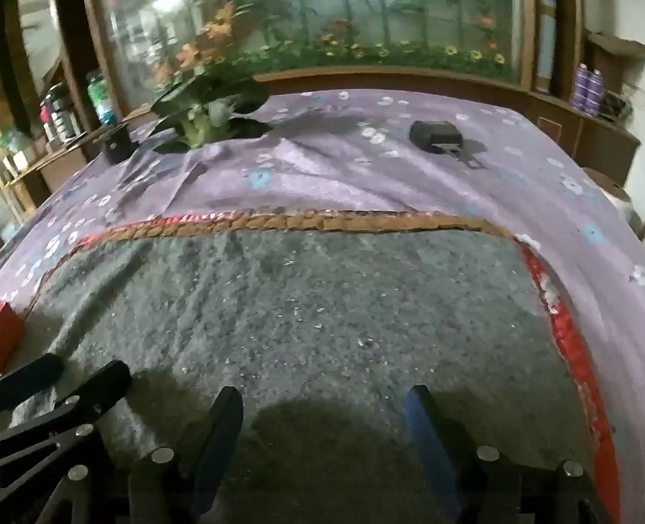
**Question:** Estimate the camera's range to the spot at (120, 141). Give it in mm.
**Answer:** 436

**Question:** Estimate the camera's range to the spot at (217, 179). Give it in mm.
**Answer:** 288

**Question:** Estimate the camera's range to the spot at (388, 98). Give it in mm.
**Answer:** 493

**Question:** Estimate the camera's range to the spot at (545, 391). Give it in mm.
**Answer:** 106

